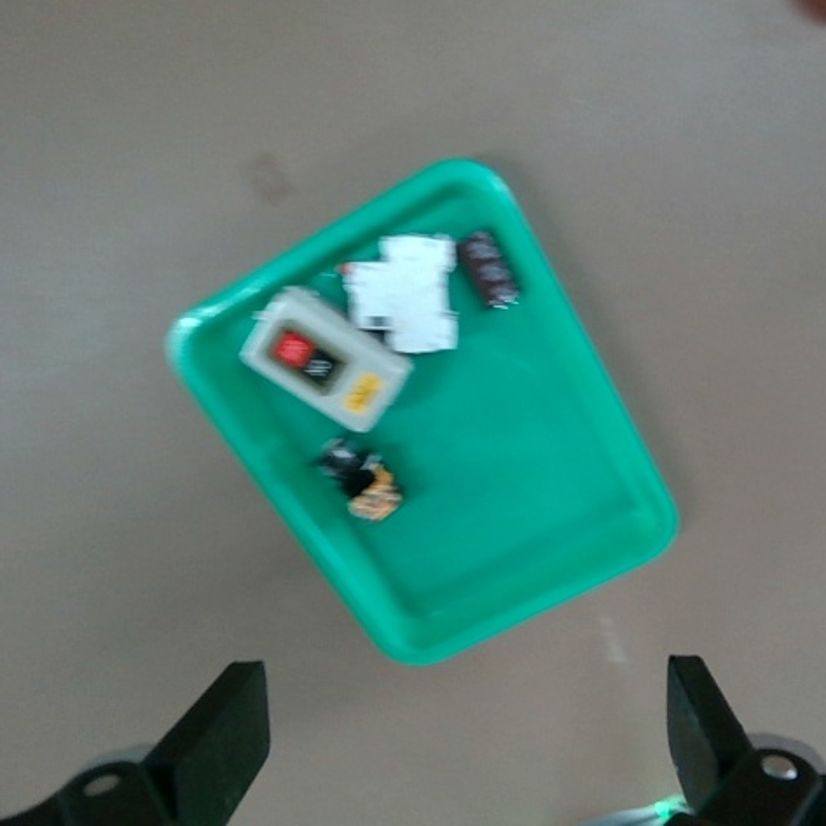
Does the hand's line of travel pass the green tray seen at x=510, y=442 at a distance of 2.5 cm or less?
A) No B) Yes
B
